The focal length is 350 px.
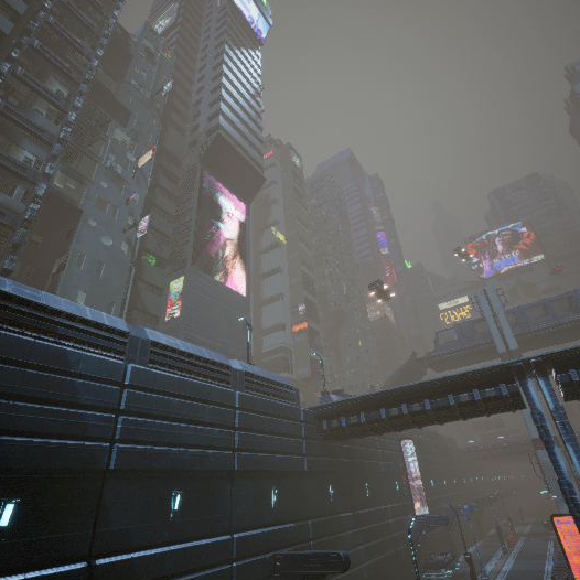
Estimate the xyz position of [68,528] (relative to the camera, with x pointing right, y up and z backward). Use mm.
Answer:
(-6378, -6916, -10652)

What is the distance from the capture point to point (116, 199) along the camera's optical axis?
32179mm

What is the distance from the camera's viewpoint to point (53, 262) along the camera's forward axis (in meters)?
28.4

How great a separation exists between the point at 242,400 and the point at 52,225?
2387cm

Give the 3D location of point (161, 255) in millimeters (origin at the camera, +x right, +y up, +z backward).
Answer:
(-12936, 3549, -36451)

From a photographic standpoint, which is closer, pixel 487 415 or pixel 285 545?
pixel 285 545

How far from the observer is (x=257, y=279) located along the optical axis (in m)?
70.5

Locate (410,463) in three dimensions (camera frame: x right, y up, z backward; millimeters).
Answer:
(12268, -17517, -35295)

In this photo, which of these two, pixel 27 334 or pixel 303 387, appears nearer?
pixel 27 334

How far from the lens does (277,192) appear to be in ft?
261

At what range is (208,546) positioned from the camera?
13.9 meters

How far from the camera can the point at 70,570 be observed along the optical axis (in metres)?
10.2

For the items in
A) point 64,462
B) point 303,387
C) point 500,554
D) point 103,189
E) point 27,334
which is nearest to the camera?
point 64,462

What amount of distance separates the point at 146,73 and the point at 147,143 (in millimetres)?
11008

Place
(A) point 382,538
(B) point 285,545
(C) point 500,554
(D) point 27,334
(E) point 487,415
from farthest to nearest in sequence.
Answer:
(C) point 500,554, (A) point 382,538, (E) point 487,415, (B) point 285,545, (D) point 27,334

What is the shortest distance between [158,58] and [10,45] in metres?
20.3

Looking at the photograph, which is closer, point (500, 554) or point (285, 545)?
point (285, 545)

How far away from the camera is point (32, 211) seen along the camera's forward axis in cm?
2354

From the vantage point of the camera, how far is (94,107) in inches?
1326

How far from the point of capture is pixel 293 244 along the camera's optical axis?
72.9 meters

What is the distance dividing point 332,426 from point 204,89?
48673mm

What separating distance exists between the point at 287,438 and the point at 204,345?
49.9 ft

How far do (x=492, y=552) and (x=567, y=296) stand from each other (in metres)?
30.1
